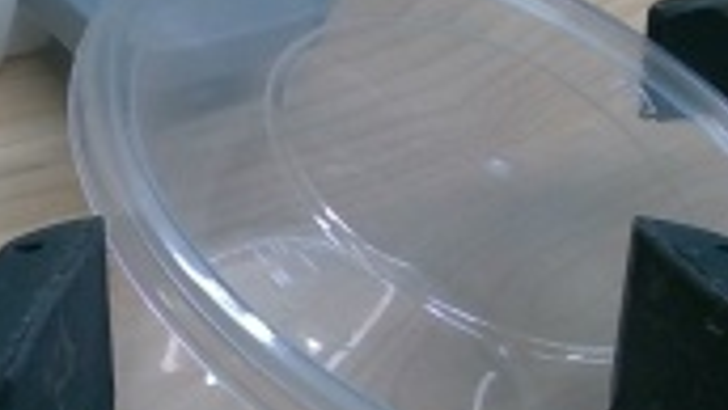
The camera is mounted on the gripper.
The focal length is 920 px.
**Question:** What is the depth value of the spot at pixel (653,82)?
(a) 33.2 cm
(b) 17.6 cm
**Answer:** (b)

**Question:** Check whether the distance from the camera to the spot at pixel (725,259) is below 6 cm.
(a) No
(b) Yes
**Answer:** (a)

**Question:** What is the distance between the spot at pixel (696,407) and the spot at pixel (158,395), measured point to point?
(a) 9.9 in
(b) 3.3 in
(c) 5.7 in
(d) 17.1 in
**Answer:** (b)

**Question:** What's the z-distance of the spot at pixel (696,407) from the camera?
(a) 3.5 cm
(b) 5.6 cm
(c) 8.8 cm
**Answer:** (c)

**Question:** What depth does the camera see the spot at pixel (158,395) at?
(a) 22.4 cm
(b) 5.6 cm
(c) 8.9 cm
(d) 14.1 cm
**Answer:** (d)

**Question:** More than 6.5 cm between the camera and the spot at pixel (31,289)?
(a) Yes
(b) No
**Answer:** (a)

